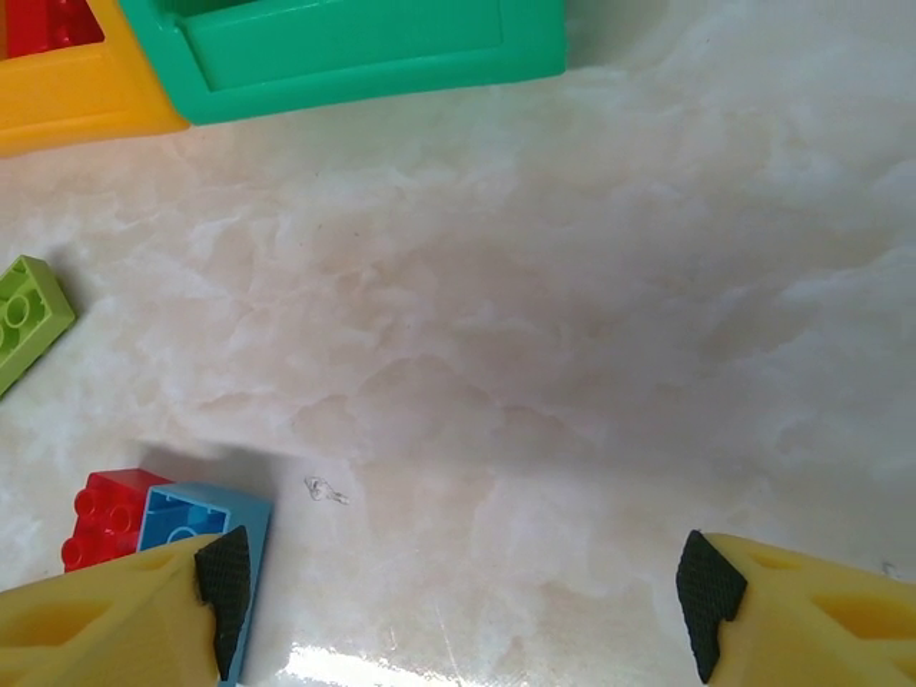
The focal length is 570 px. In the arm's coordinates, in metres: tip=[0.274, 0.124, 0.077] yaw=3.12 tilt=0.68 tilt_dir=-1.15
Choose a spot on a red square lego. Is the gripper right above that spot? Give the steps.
Red square lego: pixel (109, 504)
Where the gripper would land: (541, 511)
Offset right in the picture ≈ -0.137 m
Offset up in the picture ≈ -0.001 m
Picture right, in the arm's axes = (cos(yaw), sin(yaw)) = (cos(3.12), sin(3.12)) = (-1.000, 0.022)
Picture up, in the arm's axes = (-sin(yaw), cos(yaw)) = (-0.022, -1.000)
Move = offset right · picture right + offset up · picture up = -0.137 · (-1.000, 0.022) + (-0.001) · (-0.022, -1.000) = (0.137, -0.002) m
New position = tip + move = (0.274, 0.124) + (0.137, -0.002) = (0.411, 0.122) m
Length of the move = √(0.137² + (-0.002)²) = 0.137 m
Lined up (within 0.02 m)? 0.137 ≥ 0.02, so no
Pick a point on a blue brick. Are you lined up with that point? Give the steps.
Blue brick: pixel (189, 508)
Where the gripper would land: (541, 511)
Offset right in the picture ≈ -0.112 m
Offset up in the picture ≈ -0.002 m
Picture right, in the arm's axes = (cos(yaw), sin(yaw)) = (cos(3.12), sin(3.12)) = (-1.000, 0.022)
Picture up, in the arm's axes = (-sin(yaw), cos(yaw)) = (-0.022, -1.000)
Move = offset right · picture right + offset up · picture up = -0.112 · (-1.000, 0.022) + (-0.002) · (-0.022, -1.000) = (0.112, 0.000) m
New position = tip + move = (0.274, 0.124) + (0.112, 0.000) = (0.386, 0.124) m
Length of the move = √(0.112² + 0.000²) = 0.112 m
Lined up (within 0.02 m)? 0.112 ≥ 0.02, so no
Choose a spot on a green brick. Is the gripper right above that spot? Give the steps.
Green brick: pixel (36, 314)
Where the gripper would land: (541, 511)
Offset right in the picture ≈ -0.192 m
Offset up in the picture ≈ 0.068 m
Picture right, in the arm's axes = (cos(yaw), sin(yaw)) = (cos(3.12), sin(3.12)) = (-1.000, 0.022)
Picture up, in the arm's axes = (-sin(yaw), cos(yaw)) = (-0.022, -1.000)
Move = offset right · picture right + offset up · picture up = -0.192 · (-1.000, 0.022) + 0.068 · (-0.022, -1.000) = (0.191, -0.072) m
New position = tip + move = (0.274, 0.124) + (0.191, -0.072) = (0.465, 0.052) m
Length of the move = √(0.191² + (-0.072)²) = 0.204 m
Lined up (within 0.02 m)? 0.204 ≥ 0.02, so no
